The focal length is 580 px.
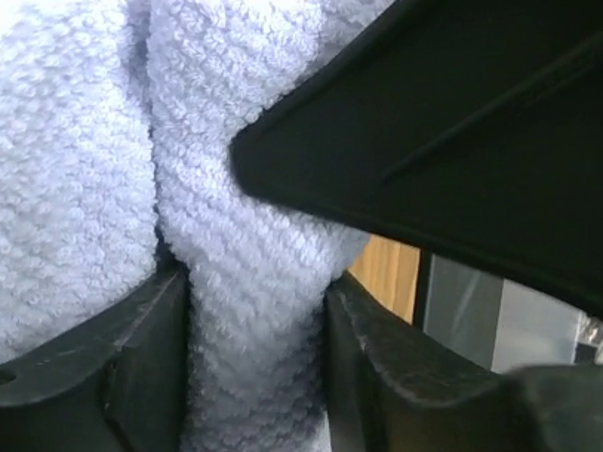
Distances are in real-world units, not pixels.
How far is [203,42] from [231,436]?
0.085m

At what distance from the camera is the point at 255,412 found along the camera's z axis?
12.9 cm

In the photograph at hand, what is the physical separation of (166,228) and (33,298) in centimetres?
2.9

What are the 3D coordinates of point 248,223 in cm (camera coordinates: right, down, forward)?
(-1.1, -0.1, 11.9)

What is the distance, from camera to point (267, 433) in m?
0.131

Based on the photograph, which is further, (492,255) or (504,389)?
(492,255)

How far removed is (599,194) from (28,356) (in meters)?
0.091

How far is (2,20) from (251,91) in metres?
0.046

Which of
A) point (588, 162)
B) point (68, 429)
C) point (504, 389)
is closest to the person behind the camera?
point (504, 389)

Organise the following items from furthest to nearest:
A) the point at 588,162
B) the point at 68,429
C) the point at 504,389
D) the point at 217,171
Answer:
the point at 217,171, the point at 588,162, the point at 68,429, the point at 504,389

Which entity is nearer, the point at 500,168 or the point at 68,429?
the point at 68,429

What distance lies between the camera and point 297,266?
12.2cm

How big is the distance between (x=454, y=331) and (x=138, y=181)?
0.276 meters

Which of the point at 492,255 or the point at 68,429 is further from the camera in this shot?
the point at 492,255

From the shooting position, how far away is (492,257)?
0.099 meters

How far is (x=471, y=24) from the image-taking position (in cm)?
9.9

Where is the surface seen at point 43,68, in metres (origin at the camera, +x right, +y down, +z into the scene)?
(-0.047, -0.029, 0.103)

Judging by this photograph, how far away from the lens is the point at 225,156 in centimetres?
11.6

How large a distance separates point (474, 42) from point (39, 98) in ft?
0.257

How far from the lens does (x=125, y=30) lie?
11.0 centimetres

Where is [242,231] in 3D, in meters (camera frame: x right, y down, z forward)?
(-0.012, 0.001, 0.120)

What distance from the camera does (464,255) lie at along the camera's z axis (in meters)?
0.102

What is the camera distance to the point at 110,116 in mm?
112
